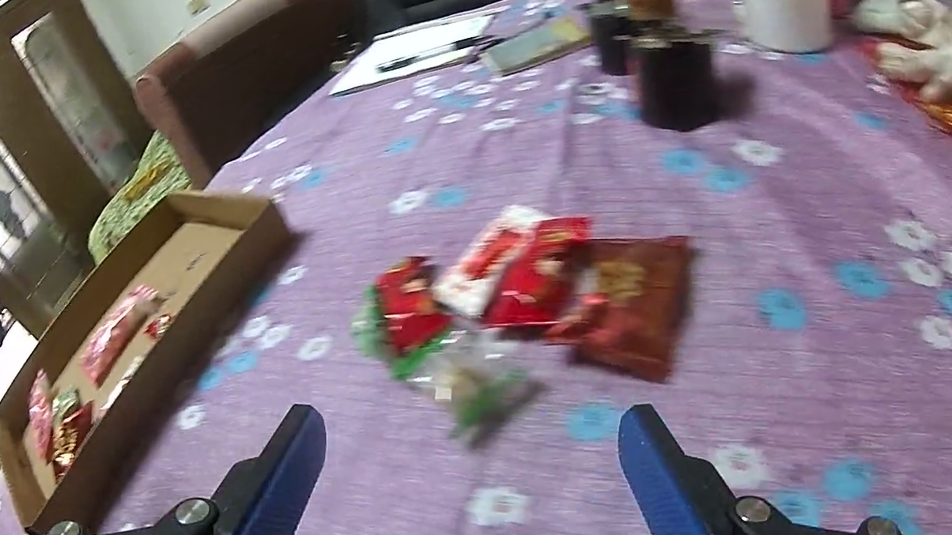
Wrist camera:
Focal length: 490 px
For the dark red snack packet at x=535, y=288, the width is 3.0 centimeters.
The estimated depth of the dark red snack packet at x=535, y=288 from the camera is 21.1 centimeters.
